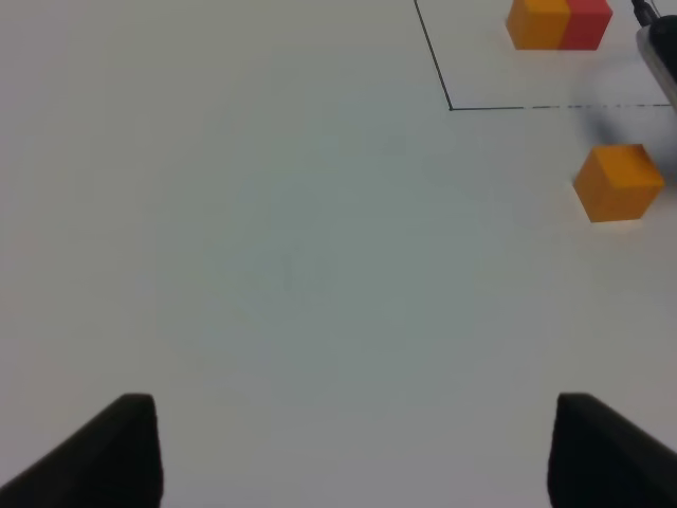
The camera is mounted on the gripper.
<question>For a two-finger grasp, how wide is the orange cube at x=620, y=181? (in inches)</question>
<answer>Best guess: 2.0 in.</answer>
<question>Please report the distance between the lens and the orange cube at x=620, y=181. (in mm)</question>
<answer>Looks like 370 mm.</answer>
